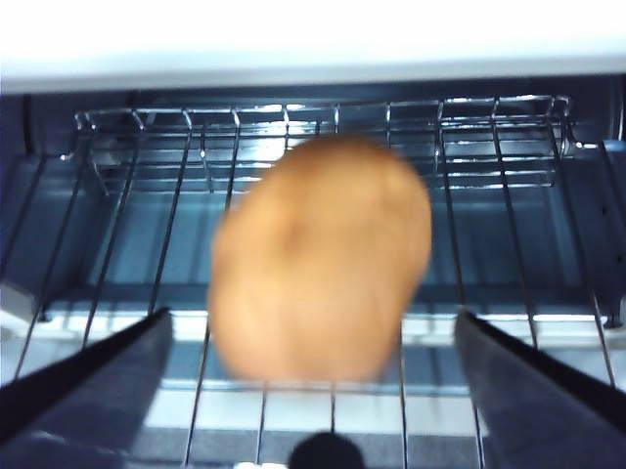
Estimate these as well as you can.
how should u move the fingers to reach the potato (side, height, depth)
A: left 0.0 centimetres, then up 2.6 centimetres, then forward 0.1 centimetres
B: left 0.0 centimetres, then down 2.6 centimetres, then forward 0.1 centimetres
-> A
